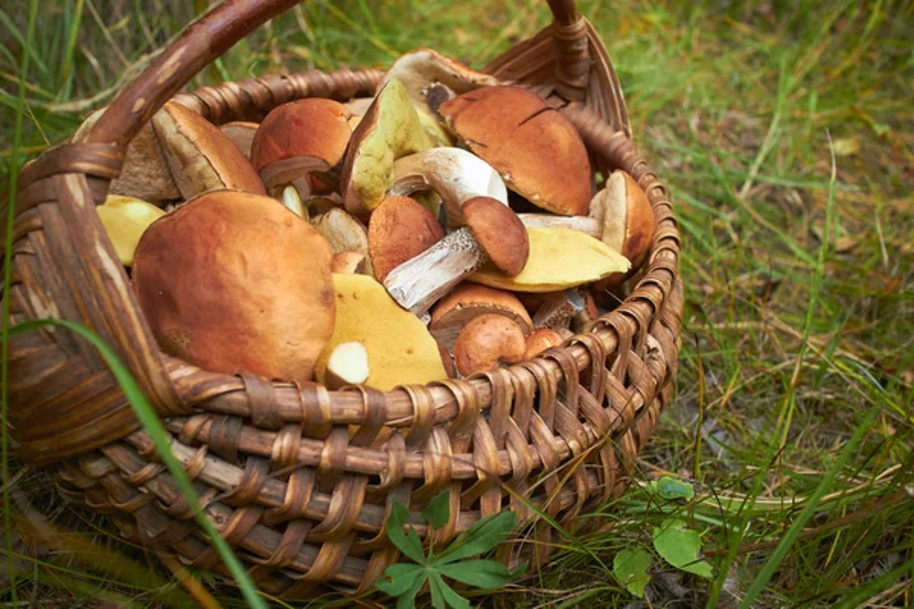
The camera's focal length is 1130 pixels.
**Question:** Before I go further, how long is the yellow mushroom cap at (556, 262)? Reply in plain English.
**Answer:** The longest side of the yellow mushroom cap at (556, 262) is approximately 3.4 inches.

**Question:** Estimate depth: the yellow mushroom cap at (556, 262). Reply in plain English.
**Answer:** The camera is separated from the yellow mushroom cap at (556, 262) by 24.5 inches.

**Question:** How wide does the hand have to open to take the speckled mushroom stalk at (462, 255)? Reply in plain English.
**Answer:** From the image, the width of the speckled mushroom stalk at (462, 255) is estimated at 0.9 inches.

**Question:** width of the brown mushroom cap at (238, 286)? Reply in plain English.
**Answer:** To fit around the brown mushroom cap at (238, 286), the fingers should spread 3.9 inches.

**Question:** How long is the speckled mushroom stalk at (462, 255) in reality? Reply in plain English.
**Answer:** Taking its longest dimension, the speckled mushroom stalk at (462, 255) measures about 3.1 inches.

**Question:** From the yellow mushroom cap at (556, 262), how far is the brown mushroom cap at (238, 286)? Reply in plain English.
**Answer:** The distance from the yellow mushroom cap at (556, 262) to the brown mushroom cap at (238, 286) is 7.4 inches.

